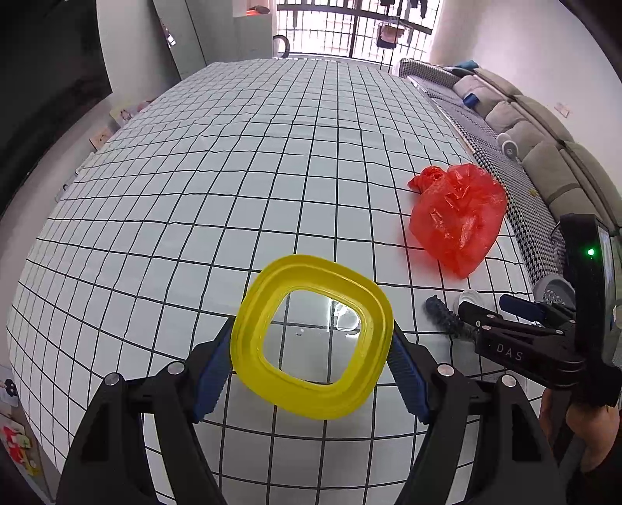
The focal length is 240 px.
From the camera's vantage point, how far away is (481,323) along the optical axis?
0.494ft

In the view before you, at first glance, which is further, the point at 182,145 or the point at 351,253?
the point at 182,145

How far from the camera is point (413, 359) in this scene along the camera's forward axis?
7.9cm

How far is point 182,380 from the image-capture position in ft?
0.213

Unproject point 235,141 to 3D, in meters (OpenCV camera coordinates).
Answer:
(-0.119, -0.186, 0.328)

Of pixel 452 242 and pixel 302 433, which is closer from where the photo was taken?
pixel 302 433

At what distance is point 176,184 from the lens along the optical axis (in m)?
0.274

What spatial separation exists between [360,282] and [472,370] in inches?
6.97

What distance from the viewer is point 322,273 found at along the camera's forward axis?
112 millimetres

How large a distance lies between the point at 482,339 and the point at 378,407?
0.317ft

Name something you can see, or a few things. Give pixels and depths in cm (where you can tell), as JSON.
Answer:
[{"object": "bag", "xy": [458, 217], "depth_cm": 18.3}, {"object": "checked tablecloth", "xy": [233, 175], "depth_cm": 28.4}, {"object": "clear window", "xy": [308, 343]}]

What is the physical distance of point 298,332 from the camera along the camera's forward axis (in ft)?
0.624

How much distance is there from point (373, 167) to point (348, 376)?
11.38 inches

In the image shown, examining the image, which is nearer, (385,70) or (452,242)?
(452,242)

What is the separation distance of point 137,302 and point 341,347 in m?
0.199

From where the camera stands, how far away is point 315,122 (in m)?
0.363

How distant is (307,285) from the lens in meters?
0.115

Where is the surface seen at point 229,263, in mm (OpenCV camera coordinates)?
(-78, 3, 219)
